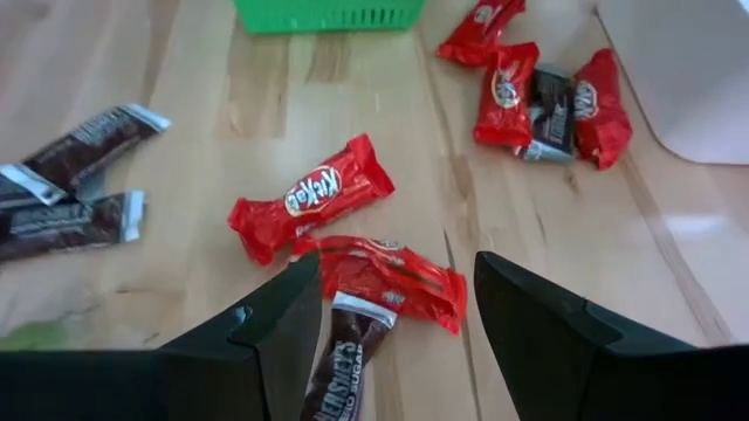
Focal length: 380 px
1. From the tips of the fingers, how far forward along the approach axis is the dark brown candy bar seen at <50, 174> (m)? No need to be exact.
0.09 meters
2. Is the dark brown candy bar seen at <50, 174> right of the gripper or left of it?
left
